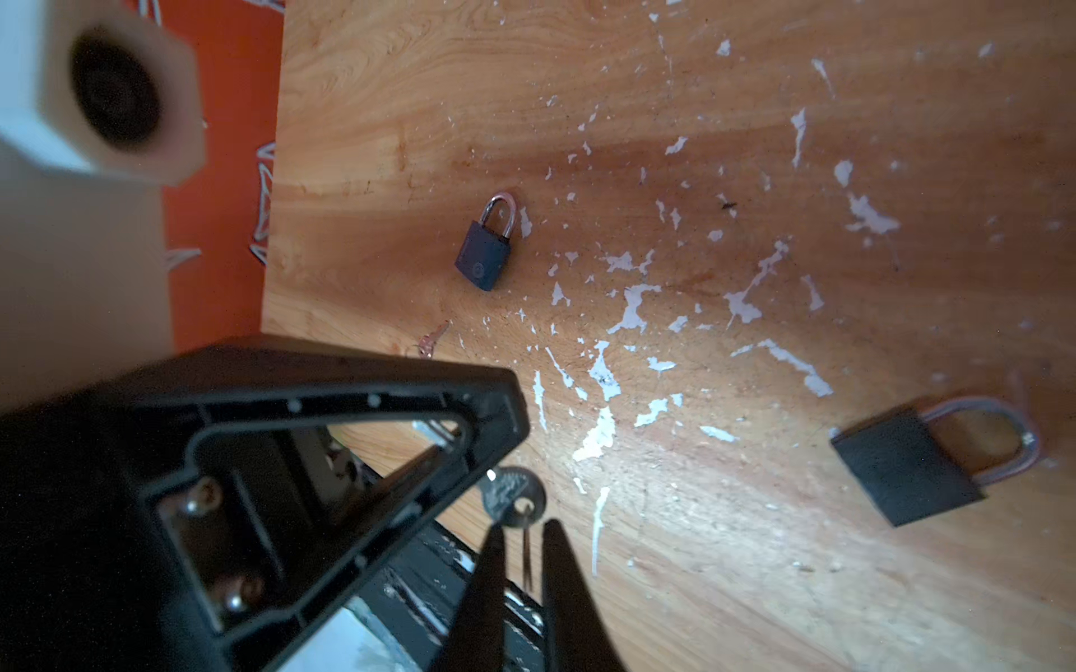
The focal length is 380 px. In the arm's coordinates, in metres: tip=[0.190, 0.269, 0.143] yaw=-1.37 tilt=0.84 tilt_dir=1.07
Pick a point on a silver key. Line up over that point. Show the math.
Silver key: pixel (516, 494)
Spot straight below the gripper: (683, 436)
Gap right in the picture ≈ 0.001 m
Gap up in the picture ≈ 0.012 m (as if seen from straight overhead; perspective puts the point's pixel below the landing spot)
Picture right, in the arm's axes = (cos(yaw), sin(yaw)) = (cos(-1.37), sin(-1.37)) = (0.199, -0.980)
Picture up, in the arm's axes = (-sin(yaw), cos(yaw)) = (0.980, 0.199)
Move = gap right · picture right + gap up · picture up = 0.001 · (0.199, -0.980) + 0.012 · (0.980, 0.199) = (0.012, 0.001) m
Goal = tip + move = (0.190, 0.269) + (0.012, 0.001) = (0.202, 0.270) m
Distance to move = √(0.012² + 0.001²) = 0.012 m
Lined up to begin with (within 0.02 m)? 0.012 < 0.02, so yes
